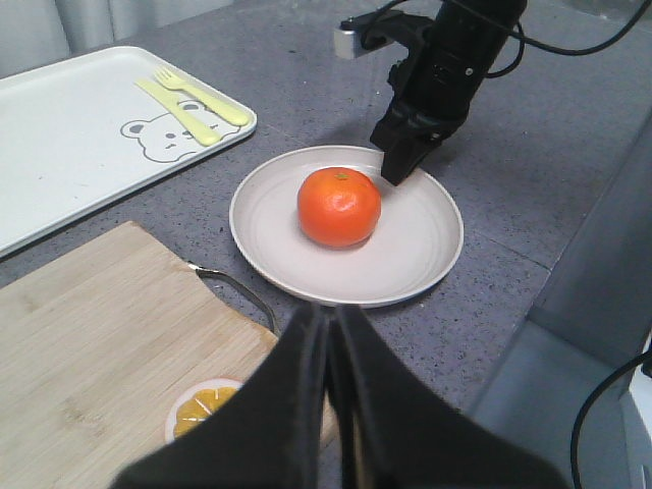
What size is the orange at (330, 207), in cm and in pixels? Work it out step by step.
Physical size ~ 7.0 cm
Edge pixels: (297, 207), (380, 207)
Apparent size = 380 - 297 = 83 px
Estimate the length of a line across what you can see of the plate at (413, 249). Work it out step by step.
Physical size ~ 19.4 cm
Edge pixels: (230, 219), (463, 232)
Apparent size = sqrt((463 - 230)**2 + (232 - 219)**2) = 233 px
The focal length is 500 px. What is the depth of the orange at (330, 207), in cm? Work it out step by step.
Distance from the camera = focal length * physical size / apparent size = 500 * 7.0 / 83 = 42.2 cm
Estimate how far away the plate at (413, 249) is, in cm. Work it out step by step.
Distance from the camera = focal length * physical size / apparent size = 500 * 19.4 / 233 = 41.6 cm
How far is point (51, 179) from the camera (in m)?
0.466
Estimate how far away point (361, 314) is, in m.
0.116
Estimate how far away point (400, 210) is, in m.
0.473
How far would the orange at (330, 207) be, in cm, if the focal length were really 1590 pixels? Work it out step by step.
Distance from the camera = focal length * physical size / apparent size = 1590 * 7.0 / 83 = 134.1 cm
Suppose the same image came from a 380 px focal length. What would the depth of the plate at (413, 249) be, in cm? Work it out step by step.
Distance from the camera = focal length * physical size / apparent size = 380 * 19.4 / 233 = 31.6 cm
